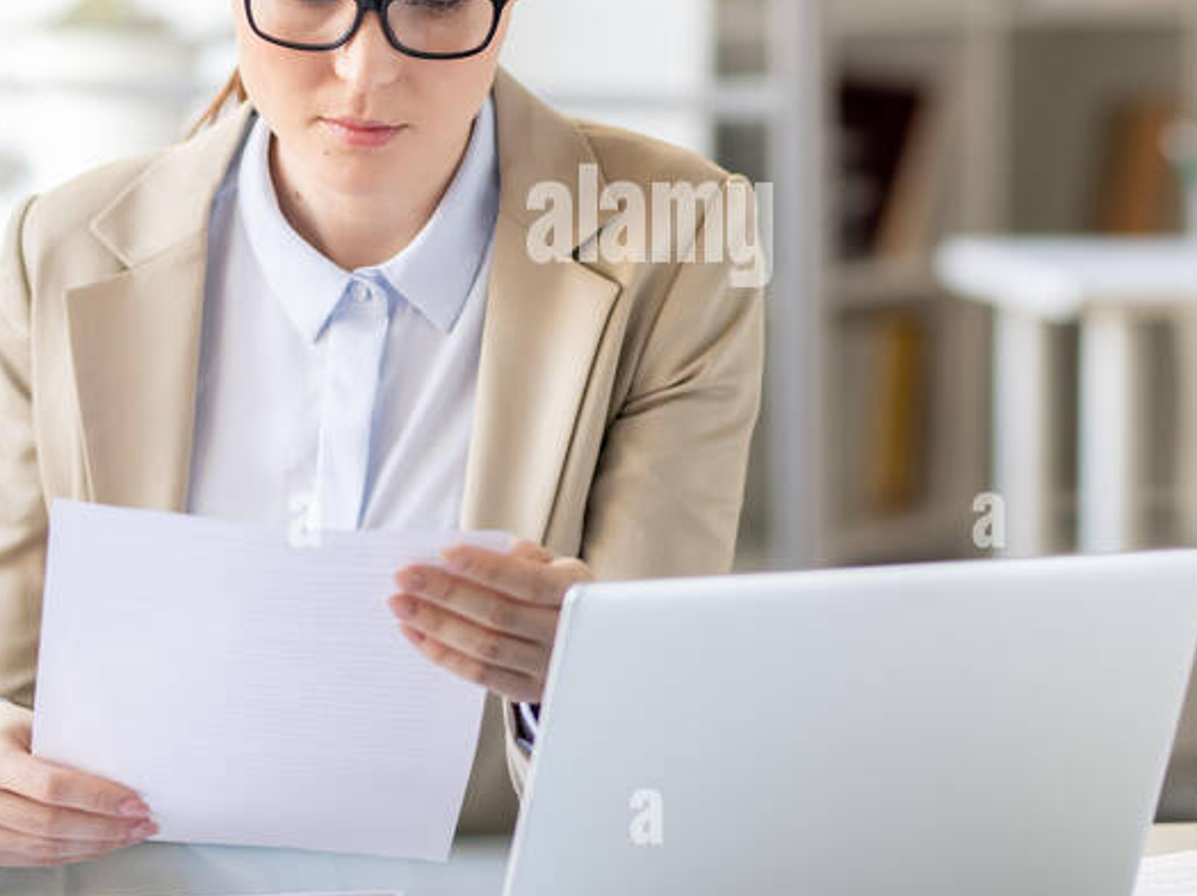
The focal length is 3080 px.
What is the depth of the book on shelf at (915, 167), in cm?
486.7
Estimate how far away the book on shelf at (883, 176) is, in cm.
482.8
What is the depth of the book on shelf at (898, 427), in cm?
495.3
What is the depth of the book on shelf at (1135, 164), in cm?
508.2
